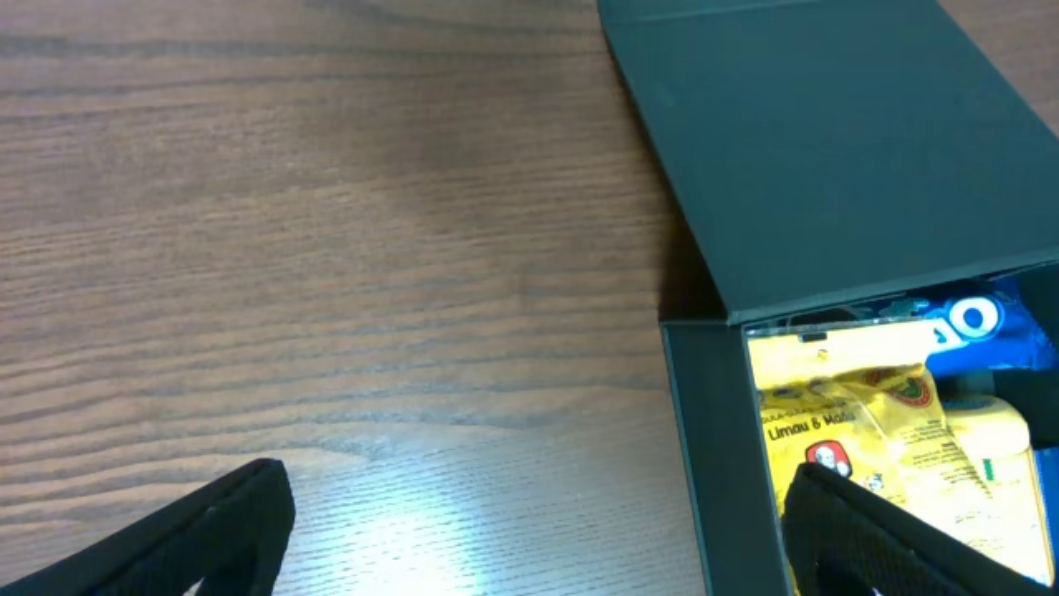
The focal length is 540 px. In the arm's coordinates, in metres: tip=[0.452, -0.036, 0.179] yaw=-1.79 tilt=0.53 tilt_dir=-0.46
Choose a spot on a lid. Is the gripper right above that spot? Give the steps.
Lid: pixel (857, 151)
Going straight down, the gripper lands at: (482, 384)
Error right in the image ~ 0.173 m
Error up in the image ~ 0.113 m
Image right, in the arm's axes = (cos(yaw), sin(yaw)) = (cos(-1.79), sin(-1.79)) = (-0.217, -0.976)
Image up, in the arm's axes = (-sin(yaw), cos(yaw)) = (0.976, -0.217)
Move = error right * image right + error up * image up = 0.173 * (-0.217, -0.976) + 0.113 * (0.976, -0.217) = (0.073, -0.193) m
New position = tip + move = (0.452, -0.036) + (0.073, -0.193) = (0.525, -0.229) m
Length of the move = sqrt(0.073**2 + (-0.193)**2) = 0.206 m
Lined up (within 0.02 m)? 0.206 >= 0.02, so no
